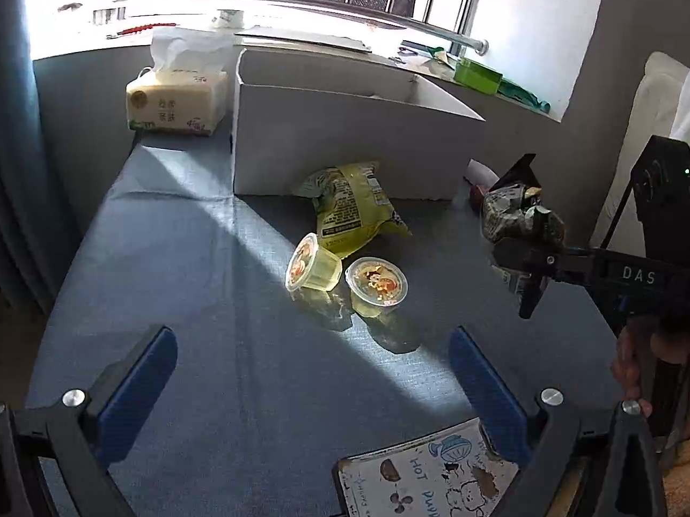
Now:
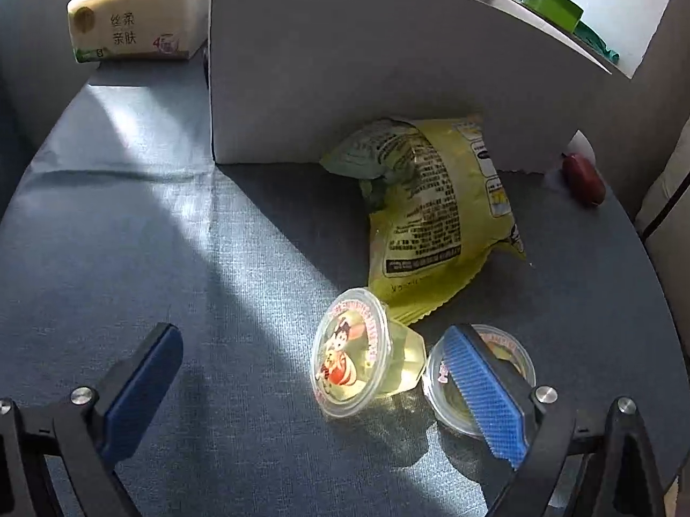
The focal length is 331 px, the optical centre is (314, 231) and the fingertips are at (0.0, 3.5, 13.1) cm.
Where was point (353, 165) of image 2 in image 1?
[307, 190]
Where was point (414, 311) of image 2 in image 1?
[338, 254]
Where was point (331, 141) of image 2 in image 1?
[297, 181]
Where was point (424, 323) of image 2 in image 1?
[345, 259]
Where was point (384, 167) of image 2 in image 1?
[321, 188]
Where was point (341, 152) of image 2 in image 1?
[301, 184]
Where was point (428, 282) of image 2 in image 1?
[346, 241]
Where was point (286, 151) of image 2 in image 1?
[274, 186]
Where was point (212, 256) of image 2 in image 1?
[234, 233]
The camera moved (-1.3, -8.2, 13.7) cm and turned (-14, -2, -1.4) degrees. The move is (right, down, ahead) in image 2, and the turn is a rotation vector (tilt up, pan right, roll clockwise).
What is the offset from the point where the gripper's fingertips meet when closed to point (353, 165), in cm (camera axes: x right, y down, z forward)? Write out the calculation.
Same point in image 1: (307, 190)
Lens distortion: small
Without the rotation = (307, 190) rotated by (14, 2, 1.4) degrees = (321, 104)
Parallax in y = 104 - 165 = -61 px
Pixels from centre = 104 - 231 = -127 px
Depth = (focal length * move down - pixels from centre * move ahead) / parallax = (331 * (-8.2) - (-127) * 13.7) / (-61) = (-2714.2 - (-1739.9)) / (-61) = -974.3 / (-61) = 16.0 cm
Right of the camera = (x - centre x) * depth / focal length = (353 - 314) * 16.0 / 331 = 1.9 cm
Down from the camera = (y - centre y) * depth / focal length = (165 - 231) * 16.0 / 331 = -3.2 cm
From the fingertips = (right, down, depth) - fingertips = (1.9, -3.2, 16.0) - (0.0, 3.5, 13.1) = (1.9, -6.7, 2.9) cm
Between the fingers? no
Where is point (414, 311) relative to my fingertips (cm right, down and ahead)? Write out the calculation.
Same point in image 1: (338, 254)
Lens distortion: small
Without the rotation = (338, 254) rotated by (14, 2, 1.4) degrees = (351, 173)
Parallax in y = 173 - 311 = -138 px
Pixels from centre = 173 - 231 = -58 px
Depth = (focal length * move down - pixels from centre * move ahead) / parallax = (331 * (-8.2) - (-58) * 13.7) / (-138) = (-2714.2 - (-794.6)) / (-138) = -1919.6 / (-138) = 13.9 cm
Right of the camera: about 4.4 cm
Down from the camera: about 3.6 cm
From the fingertips = (right, down, depth) - fingertips = (4.4, 3.6, 13.9) - (0.0, 3.5, 13.1) = (4.4, 0.1, 0.8) cm
Between the fingers? maybe
